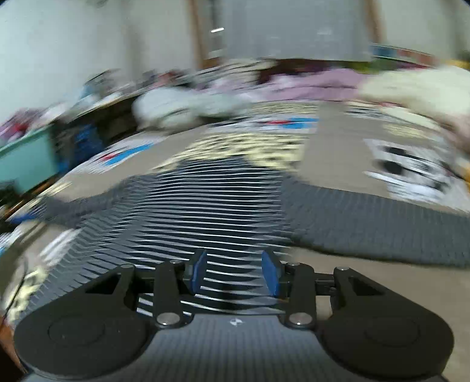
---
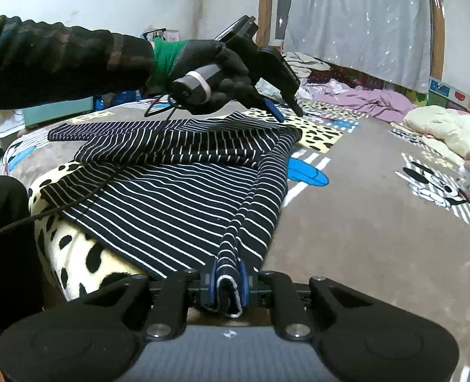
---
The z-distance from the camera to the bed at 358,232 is 22.0 cm.
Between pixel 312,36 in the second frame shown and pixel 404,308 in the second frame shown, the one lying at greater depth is pixel 312,36 in the second frame shown.
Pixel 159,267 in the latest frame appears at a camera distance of 15.9 cm.
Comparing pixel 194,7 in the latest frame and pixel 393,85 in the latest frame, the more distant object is pixel 194,7 in the latest frame.
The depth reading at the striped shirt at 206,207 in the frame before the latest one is 30.1 cm.
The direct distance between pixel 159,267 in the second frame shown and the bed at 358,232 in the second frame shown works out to 19.4 cm.
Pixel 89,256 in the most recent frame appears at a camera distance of 16.7 cm.
